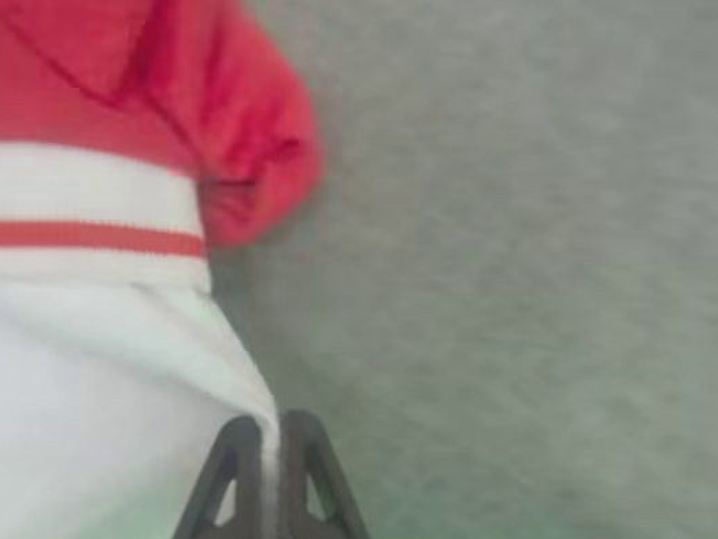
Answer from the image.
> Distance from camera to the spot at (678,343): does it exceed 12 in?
nope
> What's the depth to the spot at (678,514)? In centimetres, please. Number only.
12.7
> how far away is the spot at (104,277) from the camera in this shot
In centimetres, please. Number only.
10.5
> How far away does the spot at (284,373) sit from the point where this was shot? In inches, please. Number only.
4.9
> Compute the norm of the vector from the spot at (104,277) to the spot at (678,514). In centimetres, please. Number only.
10.9
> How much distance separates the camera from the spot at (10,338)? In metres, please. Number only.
0.104
